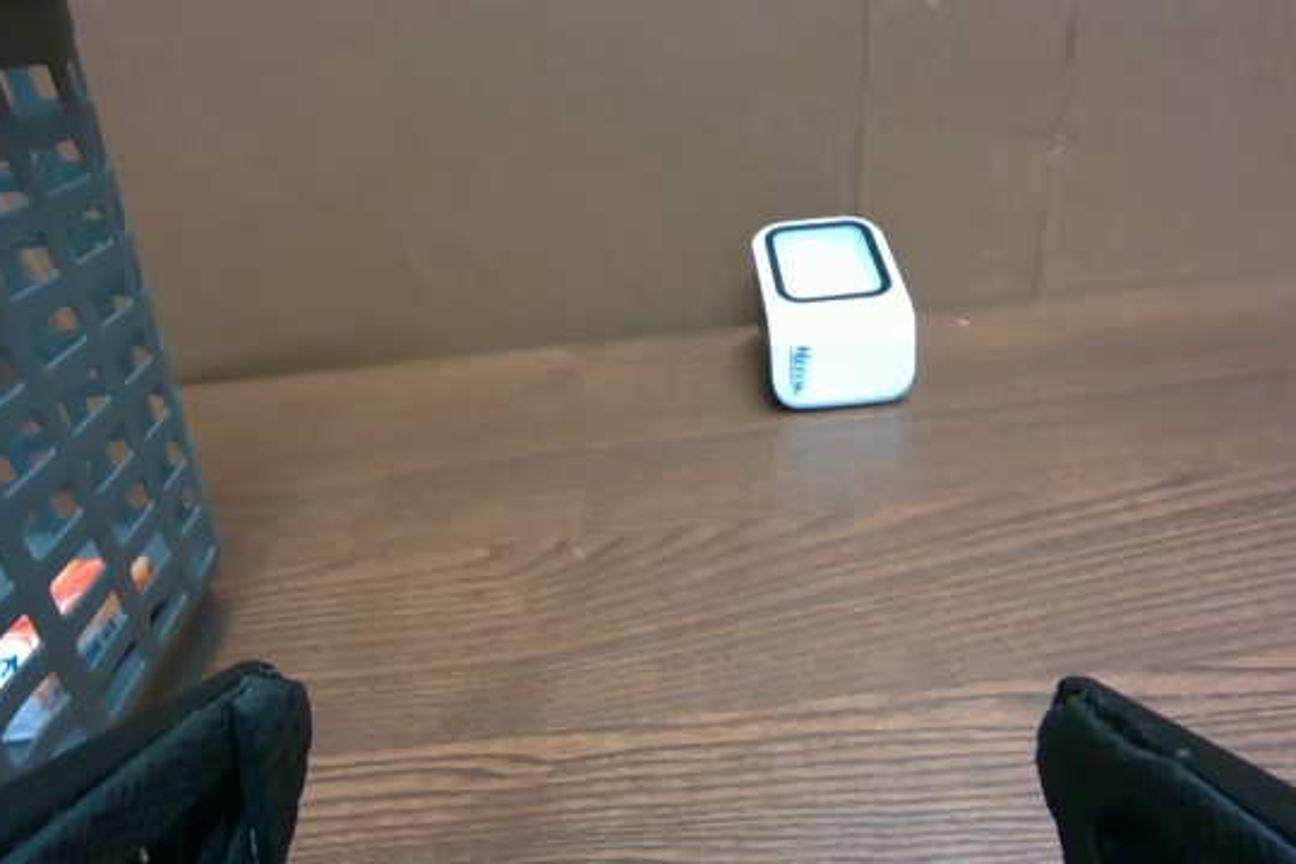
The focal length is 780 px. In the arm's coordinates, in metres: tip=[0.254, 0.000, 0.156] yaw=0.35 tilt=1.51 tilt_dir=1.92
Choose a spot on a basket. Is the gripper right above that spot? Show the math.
Basket: at (18, 411)
Where the gripper would land: below the picture
Offset right in the picture ≈ -0.189 m
Offset up in the picture ≈ 0.132 m
Picture right, in the arm's axes = (cos(yaw), sin(yaw)) = (cos(0.35), sin(0.35)) = (0.939, 0.343)
Picture up, in the arm's axes = (-sin(yaw), cos(yaw)) = (-0.343, 0.939)
Move = offset right · picture right + offset up · picture up = -0.189 · (0.939, 0.343) + 0.132 · (-0.343, 0.939) = (-0.223, 0.059) m
Goal = tip + move = (0.254, 0.000) + (-0.223, 0.059) = (0.031, 0.059) m
Length of the move = √((-0.223)² + 0.059²) = 0.231 m
Lined up (within 0.02 m)? 0.231 ≥ 0.02, so no
